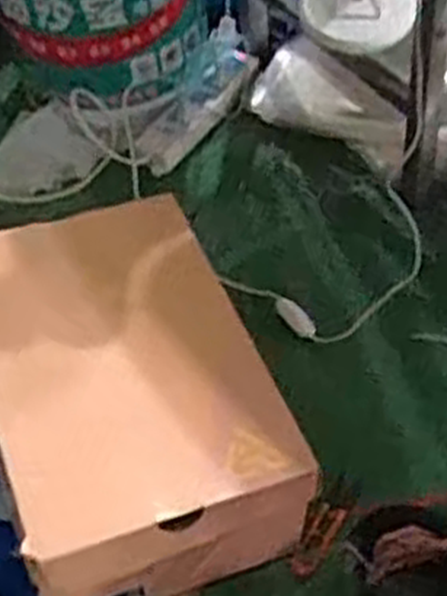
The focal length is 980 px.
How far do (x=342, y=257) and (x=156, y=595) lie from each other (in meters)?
0.500

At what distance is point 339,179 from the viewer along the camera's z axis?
4.252ft

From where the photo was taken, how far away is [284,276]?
1.176 meters

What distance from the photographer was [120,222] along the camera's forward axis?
3.362 feet

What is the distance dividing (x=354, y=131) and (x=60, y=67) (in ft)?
1.295

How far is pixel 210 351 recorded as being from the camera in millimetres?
920

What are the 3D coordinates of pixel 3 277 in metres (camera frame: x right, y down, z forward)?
(-0.214, -0.020, 0.971)

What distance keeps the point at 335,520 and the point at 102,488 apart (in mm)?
231

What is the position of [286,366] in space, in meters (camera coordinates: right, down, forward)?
(0.069, 0.076, 1.077)

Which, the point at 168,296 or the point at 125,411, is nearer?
the point at 125,411

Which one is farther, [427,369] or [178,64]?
[178,64]

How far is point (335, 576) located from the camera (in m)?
0.878

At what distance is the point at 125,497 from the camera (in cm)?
80.1

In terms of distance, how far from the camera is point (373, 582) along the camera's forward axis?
34.48 inches

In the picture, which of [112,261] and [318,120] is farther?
[318,120]

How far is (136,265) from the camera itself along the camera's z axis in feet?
3.301

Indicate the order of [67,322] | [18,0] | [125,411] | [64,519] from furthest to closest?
1. [18,0]
2. [67,322]
3. [125,411]
4. [64,519]

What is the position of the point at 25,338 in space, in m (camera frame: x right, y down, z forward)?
(-0.190, 0.039, 0.953)

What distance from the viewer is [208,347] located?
36.39 inches

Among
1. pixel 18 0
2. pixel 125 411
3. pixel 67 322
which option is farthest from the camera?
pixel 18 0

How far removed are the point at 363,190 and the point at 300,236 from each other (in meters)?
0.111

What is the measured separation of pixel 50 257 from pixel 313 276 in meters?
0.337

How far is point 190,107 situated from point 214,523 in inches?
27.21
